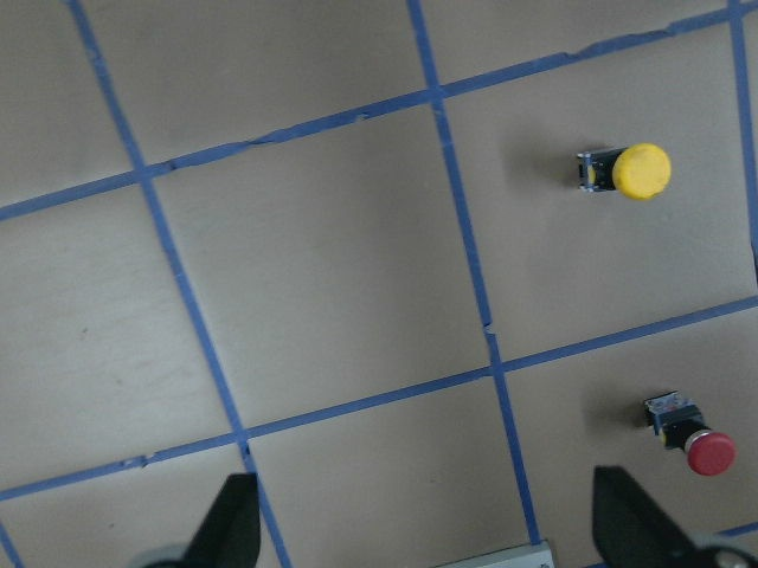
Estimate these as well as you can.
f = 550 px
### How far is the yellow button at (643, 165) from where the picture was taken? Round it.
approx. 37 centimetres

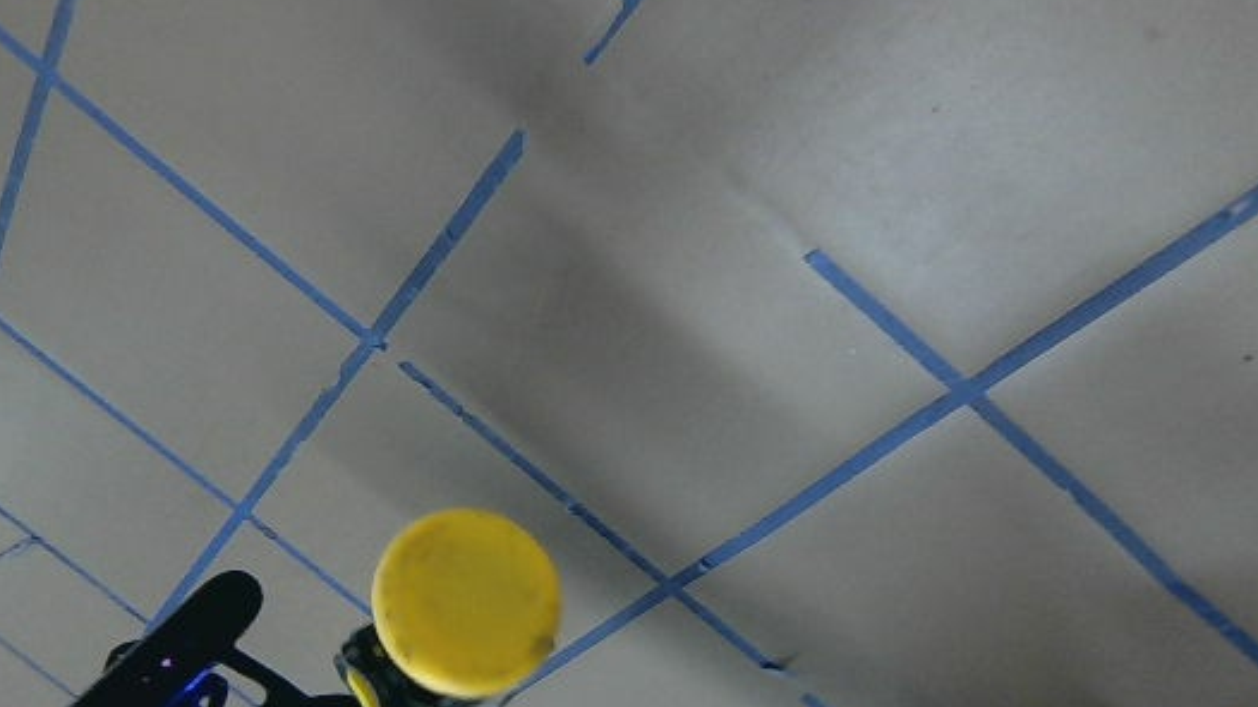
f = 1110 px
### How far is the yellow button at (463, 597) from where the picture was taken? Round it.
approx. 42 centimetres

